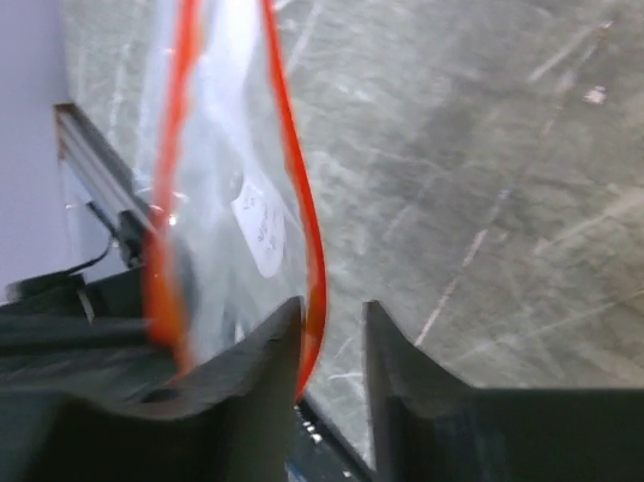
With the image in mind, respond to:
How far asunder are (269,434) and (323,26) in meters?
0.195

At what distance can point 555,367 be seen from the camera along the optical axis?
183mm

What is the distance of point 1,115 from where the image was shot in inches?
21.98

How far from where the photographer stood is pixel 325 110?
245 mm

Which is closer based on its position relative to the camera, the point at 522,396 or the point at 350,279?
the point at 522,396

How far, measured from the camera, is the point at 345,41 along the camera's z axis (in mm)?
222

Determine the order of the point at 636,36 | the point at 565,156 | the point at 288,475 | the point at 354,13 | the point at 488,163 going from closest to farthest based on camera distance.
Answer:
the point at 636,36 → the point at 565,156 → the point at 488,163 → the point at 354,13 → the point at 288,475

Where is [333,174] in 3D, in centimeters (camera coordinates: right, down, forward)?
(0.7, -3.5, 25.3)

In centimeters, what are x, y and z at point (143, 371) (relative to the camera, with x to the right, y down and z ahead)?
(-4.7, 3.4, 12.5)

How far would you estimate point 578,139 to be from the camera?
15.5 cm

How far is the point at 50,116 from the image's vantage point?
1.942 ft

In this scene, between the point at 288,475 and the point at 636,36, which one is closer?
the point at 636,36

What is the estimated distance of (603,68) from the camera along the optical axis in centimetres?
14.4

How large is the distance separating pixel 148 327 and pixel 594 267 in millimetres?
148

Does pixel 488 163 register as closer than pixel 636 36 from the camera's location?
No

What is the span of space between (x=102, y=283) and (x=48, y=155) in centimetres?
28.7

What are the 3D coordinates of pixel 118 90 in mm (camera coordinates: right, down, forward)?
(-187, -138, 444)

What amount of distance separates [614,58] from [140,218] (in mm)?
440

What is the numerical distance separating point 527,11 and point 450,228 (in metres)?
0.088

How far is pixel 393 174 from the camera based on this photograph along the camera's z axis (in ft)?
0.726

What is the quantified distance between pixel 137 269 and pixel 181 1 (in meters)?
0.242

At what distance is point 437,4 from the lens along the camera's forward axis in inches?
7.16

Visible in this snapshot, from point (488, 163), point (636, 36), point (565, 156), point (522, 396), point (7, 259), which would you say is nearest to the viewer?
point (522, 396)
